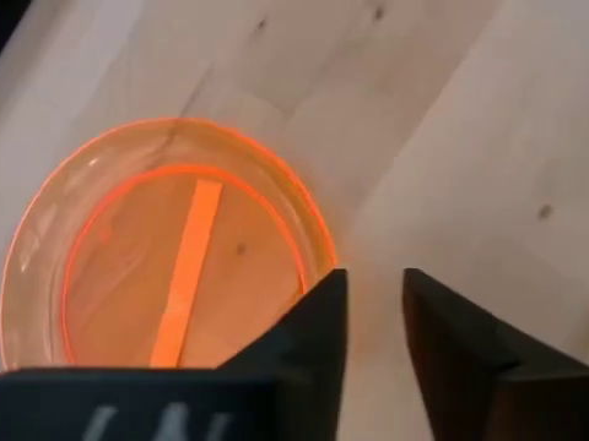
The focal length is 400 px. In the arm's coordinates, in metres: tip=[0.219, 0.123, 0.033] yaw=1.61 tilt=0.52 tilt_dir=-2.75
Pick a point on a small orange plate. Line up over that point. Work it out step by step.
Small orange plate: pixel (163, 245)
Where the gripper would land: (385, 290)
Offset right in the image ~ -0.089 m
Offset up in the image ~ 0.018 m
Image right, in the arm's axes = (cos(yaw), sin(yaw)) = (cos(1.61), sin(1.61)) = (-0.039, 0.999)
Image up, in the arm's axes = (-sin(yaw), cos(yaw)) = (-0.999, -0.039)
Move = offset right * image right + offset up * image up = -0.089 * (-0.039, 0.999) + 0.018 * (-0.999, -0.039) = (-0.015, -0.090) m
Goal = tip + move = (0.219, 0.123) + (-0.015, -0.090) = (0.204, 0.033) m
Distance to move = sqrt((-0.015)**2 + (-0.090)**2) = 0.091 m
Lined up to begin with (within 0.02 m)? 0.091 >= 0.02, so no
